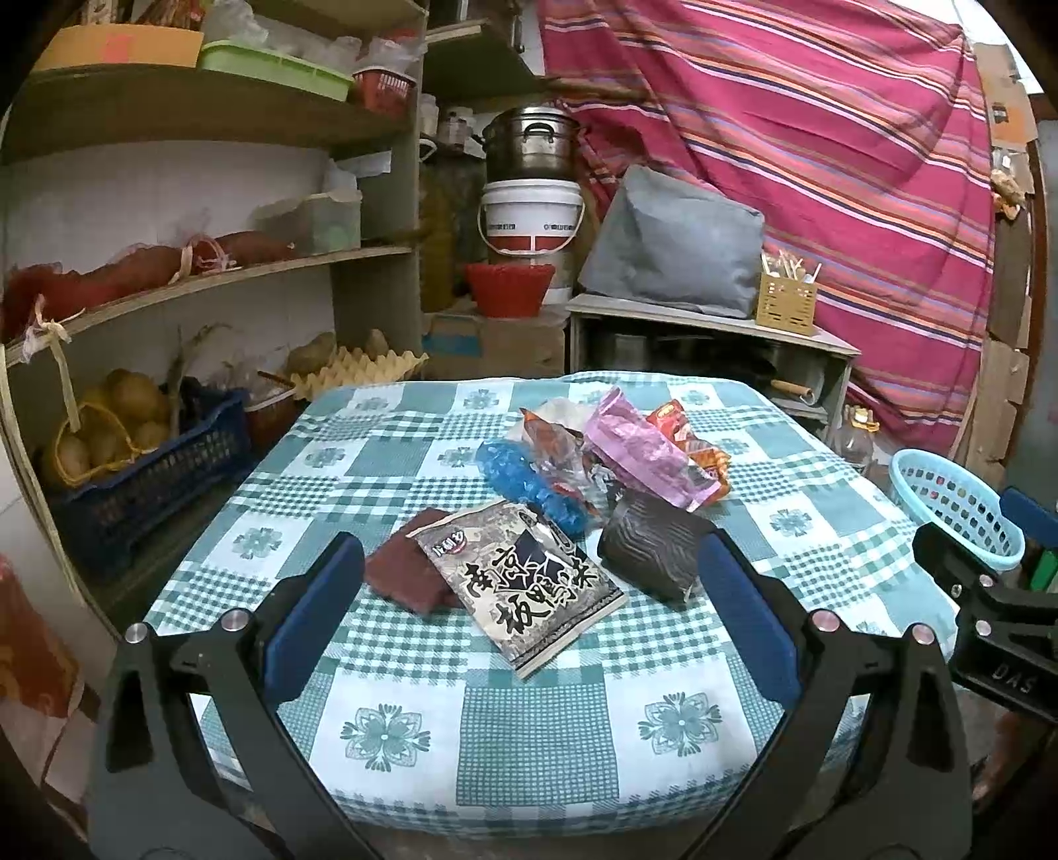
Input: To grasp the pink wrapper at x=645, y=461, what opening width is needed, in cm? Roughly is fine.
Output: 5 centimetres
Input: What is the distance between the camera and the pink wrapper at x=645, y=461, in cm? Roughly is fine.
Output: Roughly 29 centimetres.
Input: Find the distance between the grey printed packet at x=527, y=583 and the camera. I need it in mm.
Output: 239 millimetres.
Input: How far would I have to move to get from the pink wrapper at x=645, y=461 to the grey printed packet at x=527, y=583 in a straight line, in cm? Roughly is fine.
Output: My estimate is 12 centimetres.
